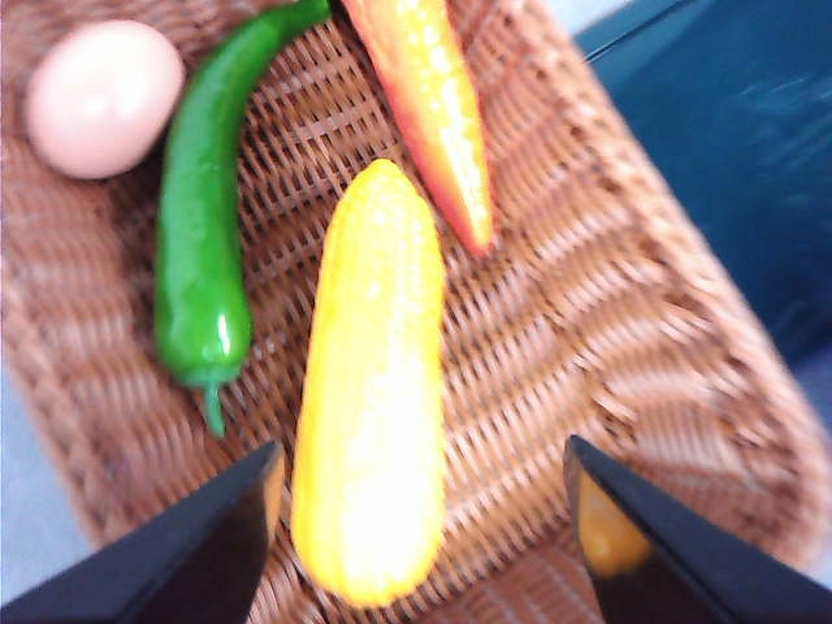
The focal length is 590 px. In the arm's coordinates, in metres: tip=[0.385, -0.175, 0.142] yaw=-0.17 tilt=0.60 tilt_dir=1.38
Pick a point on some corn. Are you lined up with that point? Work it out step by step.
Corn: at (371, 391)
Spot straight below the gripper: (427, 454)
Offset right in the picture ≈ -0.018 m
Offset up in the picture ≈ 0.019 m
Picture right, in the arm's axes = (cos(yaw), sin(yaw)) = (cos(-0.17), sin(-0.17)) = (0.986, -0.169)
Picture up, in the arm's axes = (-sin(yaw), cos(yaw)) = (0.169, 0.986)
Move = offset right × picture right + offset up × picture up = -0.018 × (0.986, -0.169) + 0.019 × (0.169, 0.986) = (-0.015, 0.022) m
Target = tip + move = (0.385, -0.175) + (-0.015, 0.022) = (0.370, -0.153) m
Length of the move = √((-0.015)² + 0.022²) = 0.027 m
Lined up (within 0.02 m)? 0.027 ≥ 0.02, so no
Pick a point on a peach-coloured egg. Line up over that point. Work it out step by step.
Peach-coloured egg: at (103, 98)
Spot straight below the gripper: (427, 454)
Offset right in the picture ≈ -0.110 m
Offset up in the picture ≈ 0.120 m
Picture right, in the arm's axes = (cos(yaw), sin(yaw)) = (cos(-0.17), sin(-0.17)) = (0.986, -0.169)
Picture up, in the arm's axes = (-sin(yaw), cos(yaw)) = (0.169, 0.986)
Move = offset right × picture right + offset up × picture up = -0.110 × (0.986, -0.169) + 0.120 × (0.169, 0.986) = (-0.088, 0.137) m
Target = tip + move = (0.385, -0.175) + (-0.088, 0.137) = (0.297, -0.038) m
Length of the move = √((-0.088)² + 0.137²) = 0.163 m
Lined up before the move (within 0.02 m)? 0.163 ≥ 0.02, so no
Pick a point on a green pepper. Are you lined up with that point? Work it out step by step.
Green pepper: at (196, 248)
Spot straight below the gripper: (427, 454)
Offset right in the picture ≈ -0.078 m
Offset up in the picture ≈ 0.070 m
Picture right, in the arm's axes = (cos(yaw), sin(yaw)) = (cos(-0.17), sin(-0.17)) = (0.986, -0.169)
Picture up, in the arm's axes = (-sin(yaw), cos(yaw)) = (0.169, 0.986)
Move = offset right × picture right + offset up × picture up = -0.078 × (0.986, -0.169) + 0.070 × (0.169, 0.986) = (-0.065, 0.082) m
Target = tip + move = (0.385, -0.175) + (-0.065, 0.082) = (0.320, -0.093) m
Length of the move = √((-0.065)² + 0.082²) = 0.105 m
Lined up (within 0.02 m)? 0.105 ≥ 0.02, so no
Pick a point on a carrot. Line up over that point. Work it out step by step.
Carrot: at (429, 105)
Spot straight below the gripper: (427, 454)
Offset right in the picture ≈ 0.002 m
Offset up in the picture ≈ 0.121 m
Picture right, in the arm's axes = (cos(yaw), sin(yaw)) = (cos(-0.17), sin(-0.17)) = (0.986, -0.169)
Picture up, in the arm's axes = (-sin(yaw), cos(yaw)) = (0.169, 0.986)
Move = offset right × picture right + offset up × picture up = 0.002 × (0.986, -0.169) + 0.121 × (0.169, 0.986) = (0.022, 0.119) m
Target = tip + move = (0.385, -0.175) + (0.022, 0.119) = (0.407, -0.056) m
Length of the move = √(0.022² + 0.119²) = 0.121 m
Lined up before the move (within 0.02 m)? 0.121 ≥ 0.02, so no
